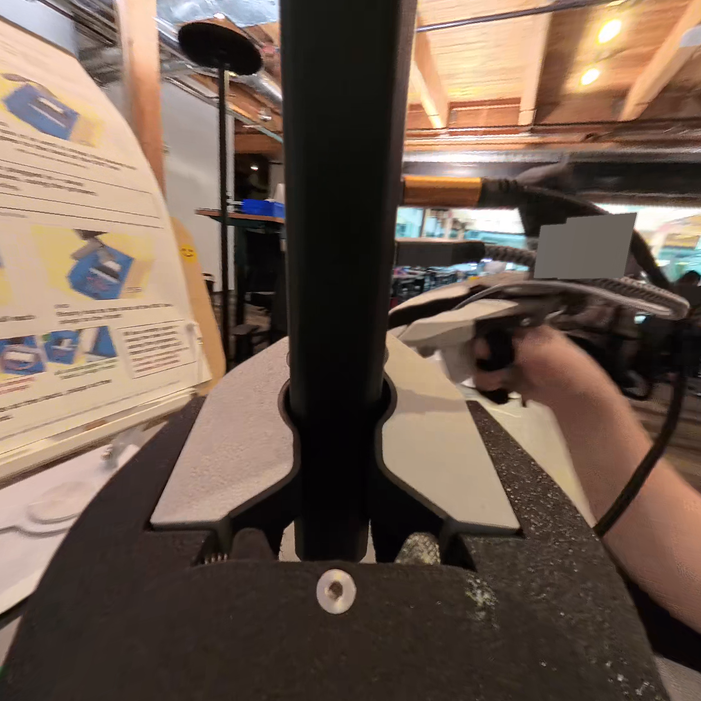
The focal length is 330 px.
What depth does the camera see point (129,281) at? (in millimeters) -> Around 341 millimeters.
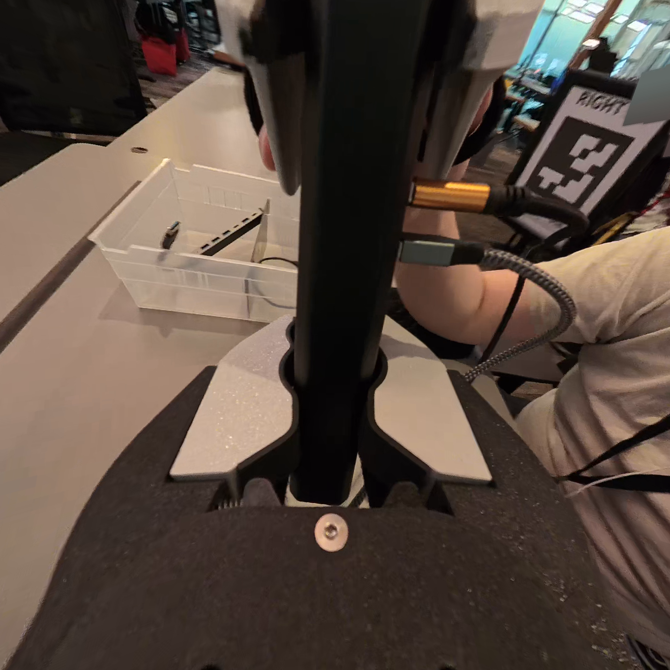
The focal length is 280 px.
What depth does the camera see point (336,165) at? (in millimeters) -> Around 56 millimeters.
